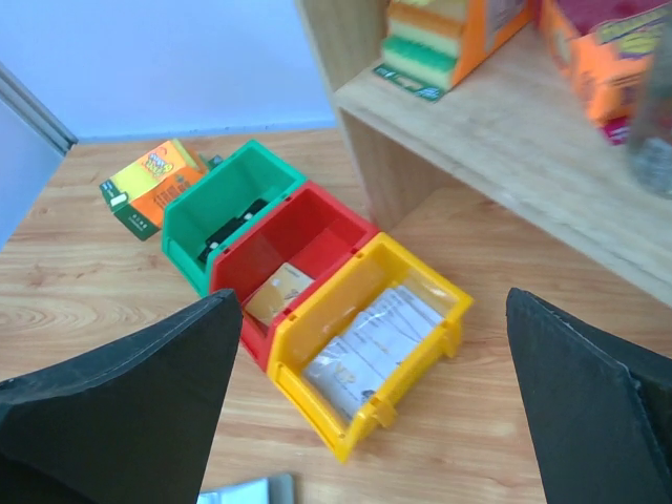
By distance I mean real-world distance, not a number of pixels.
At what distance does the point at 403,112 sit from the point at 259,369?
1.027 feet

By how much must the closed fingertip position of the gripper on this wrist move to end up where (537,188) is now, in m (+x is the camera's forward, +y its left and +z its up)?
(0.118, -0.118, 0.056)

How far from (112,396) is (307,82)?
0.64 m

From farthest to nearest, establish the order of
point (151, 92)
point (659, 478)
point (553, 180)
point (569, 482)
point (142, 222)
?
1. point (151, 92)
2. point (142, 222)
3. point (553, 180)
4. point (569, 482)
5. point (659, 478)

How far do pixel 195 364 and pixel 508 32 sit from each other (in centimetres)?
34.9

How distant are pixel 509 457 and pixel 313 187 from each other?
13.23 inches

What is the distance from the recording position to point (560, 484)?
10.3 cm

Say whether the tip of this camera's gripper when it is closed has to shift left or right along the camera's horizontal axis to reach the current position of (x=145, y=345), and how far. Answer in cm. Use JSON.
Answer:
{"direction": "left", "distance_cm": 4.7}

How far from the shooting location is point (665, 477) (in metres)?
0.07

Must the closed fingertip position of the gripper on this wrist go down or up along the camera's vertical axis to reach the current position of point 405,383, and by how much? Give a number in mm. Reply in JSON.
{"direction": "down", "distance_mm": 104}

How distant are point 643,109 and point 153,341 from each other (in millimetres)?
247

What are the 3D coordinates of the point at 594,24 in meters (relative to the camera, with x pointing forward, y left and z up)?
(0.276, -0.168, 0.148)

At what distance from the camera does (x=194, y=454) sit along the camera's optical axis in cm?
11.7

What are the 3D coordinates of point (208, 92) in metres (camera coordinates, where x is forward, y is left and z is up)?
(0.718, 0.197, 0.248)

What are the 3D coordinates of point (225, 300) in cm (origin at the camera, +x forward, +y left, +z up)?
(14.1, 3.3, -1.5)

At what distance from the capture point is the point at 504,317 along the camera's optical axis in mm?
451

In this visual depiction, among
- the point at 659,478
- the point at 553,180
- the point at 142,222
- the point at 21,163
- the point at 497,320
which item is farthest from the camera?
the point at 21,163

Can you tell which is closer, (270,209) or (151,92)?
(270,209)

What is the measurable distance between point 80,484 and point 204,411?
4.9cm

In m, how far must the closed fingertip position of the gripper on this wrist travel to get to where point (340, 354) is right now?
0.33

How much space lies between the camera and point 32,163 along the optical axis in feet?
2.75

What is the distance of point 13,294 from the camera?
67.2 centimetres

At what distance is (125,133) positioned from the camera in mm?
847

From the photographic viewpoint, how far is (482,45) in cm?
33.1

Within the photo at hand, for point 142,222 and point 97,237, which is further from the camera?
point 97,237

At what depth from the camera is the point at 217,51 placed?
65.0cm

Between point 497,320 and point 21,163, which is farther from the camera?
point 21,163
